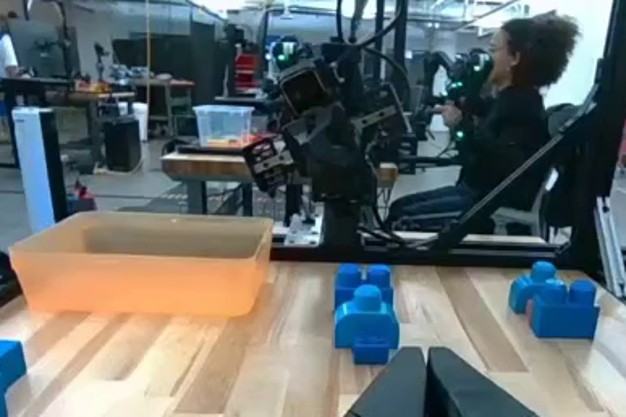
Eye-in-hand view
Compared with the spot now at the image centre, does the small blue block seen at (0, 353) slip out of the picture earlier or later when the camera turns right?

Earlier.

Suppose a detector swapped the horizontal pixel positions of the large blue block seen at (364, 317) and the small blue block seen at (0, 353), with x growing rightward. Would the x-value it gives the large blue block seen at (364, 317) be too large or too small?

Too small.

